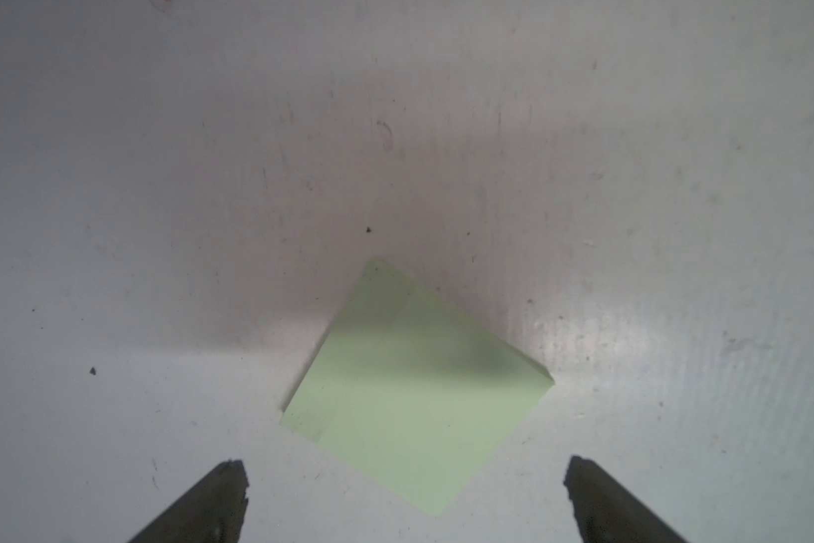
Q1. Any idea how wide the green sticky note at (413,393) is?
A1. 8 centimetres

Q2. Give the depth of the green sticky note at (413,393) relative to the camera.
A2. 13 centimetres

